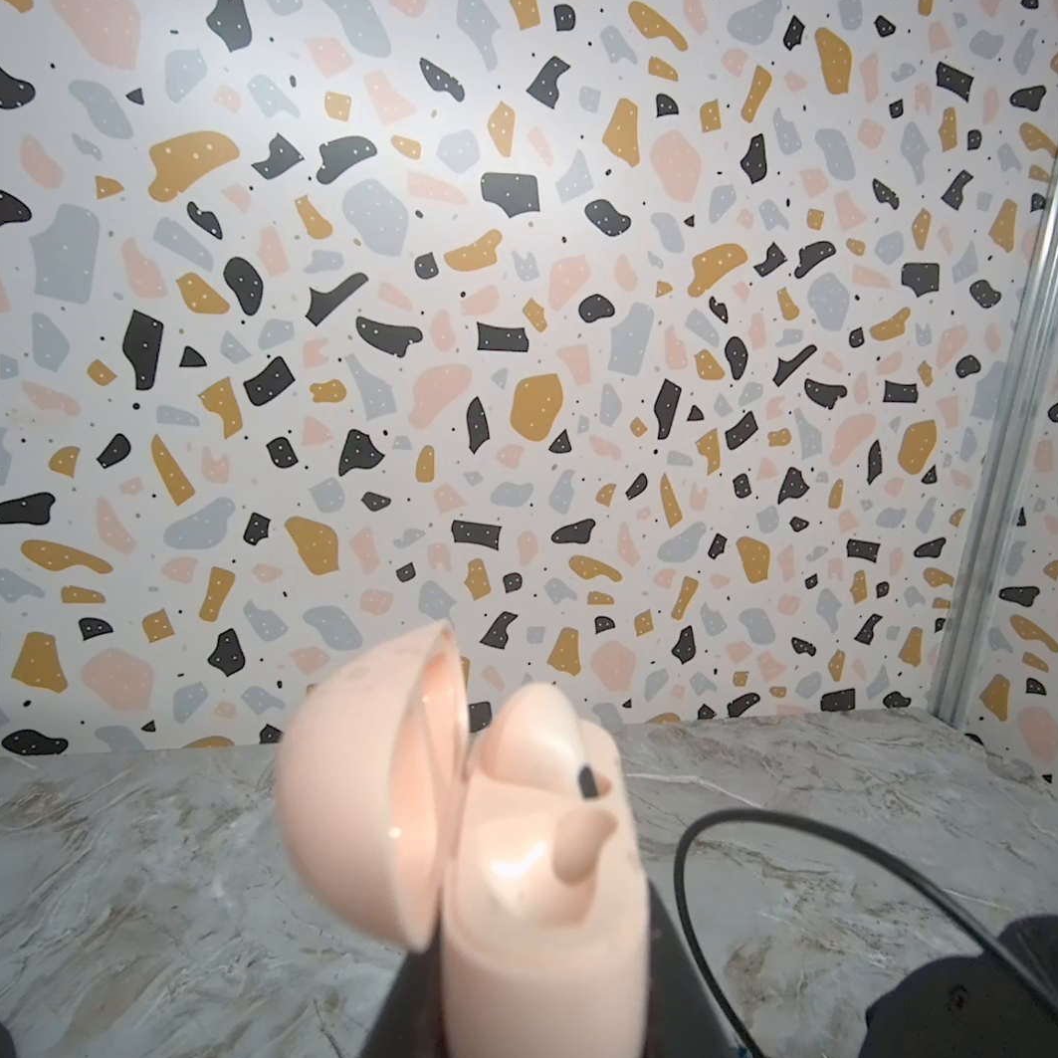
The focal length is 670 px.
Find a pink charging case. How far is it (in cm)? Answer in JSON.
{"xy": [529, 954], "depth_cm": 6.0}
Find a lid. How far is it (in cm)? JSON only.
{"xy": [370, 764], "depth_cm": 6.5}
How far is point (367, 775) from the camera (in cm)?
6.5
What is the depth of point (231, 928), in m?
0.441
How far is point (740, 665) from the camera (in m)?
0.838
